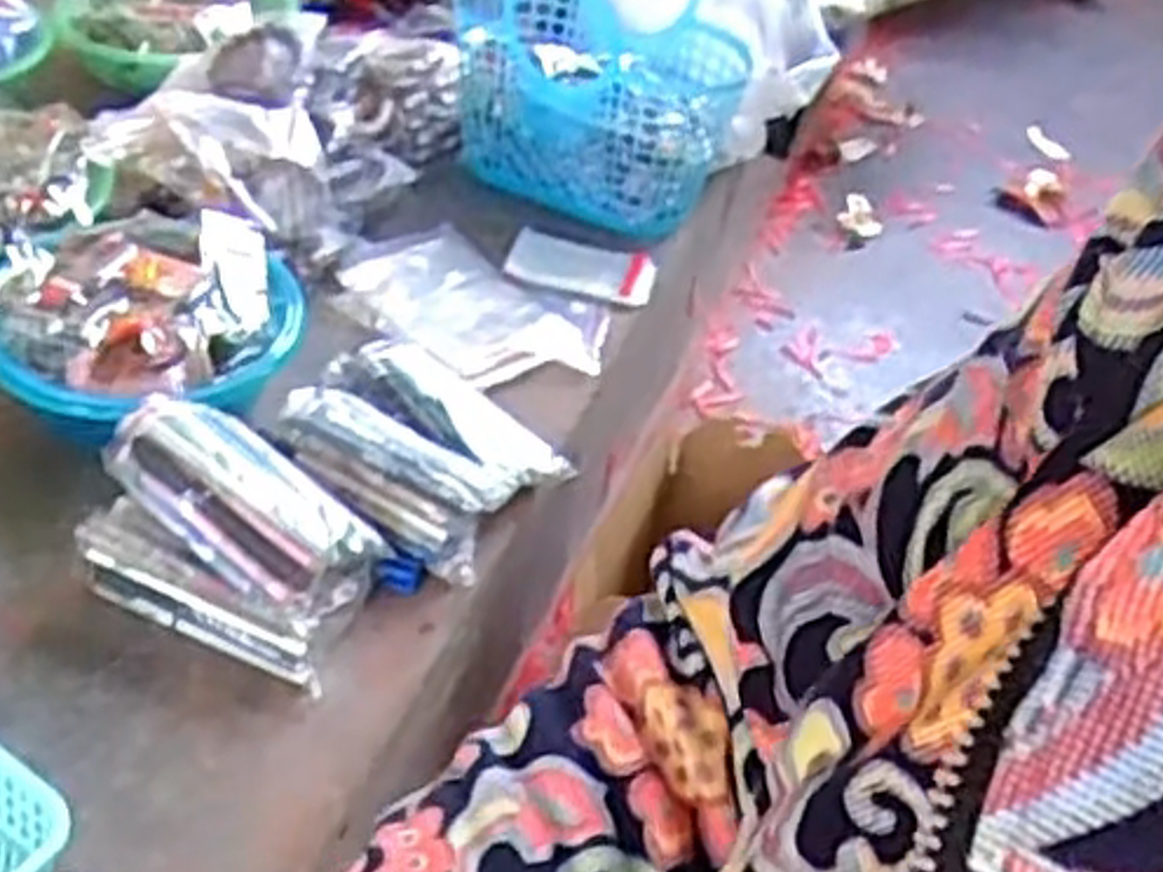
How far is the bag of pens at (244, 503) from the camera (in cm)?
86.5
